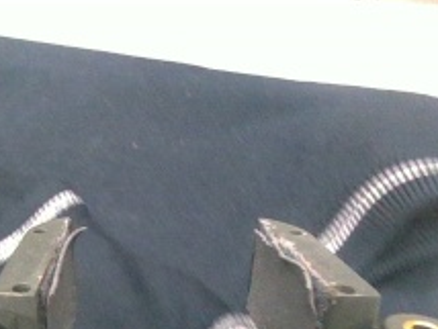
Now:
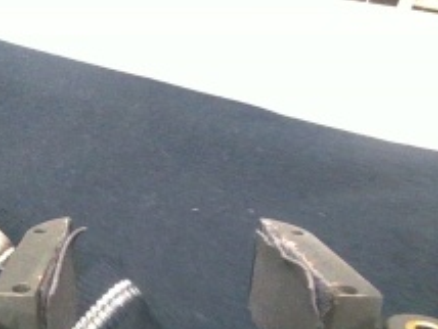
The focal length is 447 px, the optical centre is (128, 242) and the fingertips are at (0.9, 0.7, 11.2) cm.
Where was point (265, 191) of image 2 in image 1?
[194, 127]
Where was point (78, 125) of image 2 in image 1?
[36, 90]
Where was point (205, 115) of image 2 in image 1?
[145, 74]
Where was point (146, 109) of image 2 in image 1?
[94, 73]
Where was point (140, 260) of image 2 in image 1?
[85, 185]
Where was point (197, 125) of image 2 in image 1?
[138, 82]
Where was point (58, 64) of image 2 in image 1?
[20, 45]
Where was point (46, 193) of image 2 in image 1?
[8, 142]
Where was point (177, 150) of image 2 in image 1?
[120, 102]
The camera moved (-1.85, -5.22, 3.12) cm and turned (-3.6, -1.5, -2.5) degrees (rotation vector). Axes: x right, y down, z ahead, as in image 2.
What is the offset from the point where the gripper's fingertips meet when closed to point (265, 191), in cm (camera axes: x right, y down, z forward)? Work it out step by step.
In image 1: (194, 127)
Lens distortion: small
Corrected for the turn = (194, 127) rotated by (3.6, 1.5, 2.5) degrees = (213, 99)
Shift in y = 99 - 191 = -92 px
Pixels from centre = 99 - 242 = -143 px
Depth = (focal length · move down - pixels from centre · move ahead) / shift = (447 · (-5.22) - (-143) · 3.12) / (-92) = (-2333.34 - (-446.16)) / (-92) = -1887.18 / (-92) = 20.5 cm
Right of the camera = (x - centre x) · depth / focal length = (265 - 128) · 20.5 / 447 = 6.3 cm
Down from the camera = (y - centre y) · depth / focal length = (191 - 242) · 20.5 / 447 = -2.3 cm
From the fingertips = (right, down, depth) - fingertips = (6.3, -2.3, 20.5) - (0.9, 0.7, 11.2) = (5.4, -3.0, 9.3) cm
Between the fingers? no
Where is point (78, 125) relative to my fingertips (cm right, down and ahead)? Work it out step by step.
In image 1: (36, 90)
Lens distortion: small
Corrected for the turn = (36, 90) rotated by (3.6, 1.5, 2.5) degrees = (54, 55)
Shift in y = 55 - 125 = -70 px
Pixels from centre = 55 - 242 = -187 px
Depth = (focal length · move down - pixels from centre · move ahead) / shift = (447 · (-5.22) - (-187) · 3.12) / (-70) = (-2333.34 - (-583.44)) / (-70) = -1749.9 / (-70) = 25.0 cm
Right of the camera = (x - centre x) · depth / focal length = (78 - 128) · 25.0 / 447 = -2.8 cm
Down from the camera = (y - centre y) · depth / focal length = (125 - 242) · 25.0 / 447 = -6.5 cm
From the fingertips = (right, down, depth) - fingertips = (-2.8, -6.5, 25.0) - (0.9, 0.7, 11.2) = (-3.7, -7.2, 13.8) cm
Between the fingers? no
